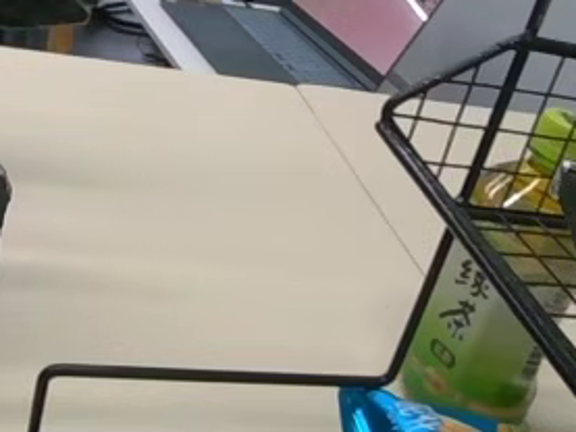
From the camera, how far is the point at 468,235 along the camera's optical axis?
0.624 ft

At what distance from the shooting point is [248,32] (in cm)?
124.5

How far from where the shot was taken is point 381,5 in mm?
1190

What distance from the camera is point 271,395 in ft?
1.26

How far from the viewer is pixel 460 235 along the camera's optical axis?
0.19m

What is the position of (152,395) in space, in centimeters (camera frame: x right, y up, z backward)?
(-6.0, -7.8, -36.7)

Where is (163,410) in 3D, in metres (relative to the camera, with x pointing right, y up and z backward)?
(-0.054, -0.083, -0.361)

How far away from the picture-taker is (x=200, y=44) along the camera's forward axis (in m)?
1.15

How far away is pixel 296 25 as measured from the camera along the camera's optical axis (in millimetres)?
1332

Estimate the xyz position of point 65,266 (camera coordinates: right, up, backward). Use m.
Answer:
(-0.118, -0.027, -0.430)

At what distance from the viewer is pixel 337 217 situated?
0.55 metres

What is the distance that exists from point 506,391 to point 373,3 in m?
0.92

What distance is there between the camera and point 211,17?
4.158ft
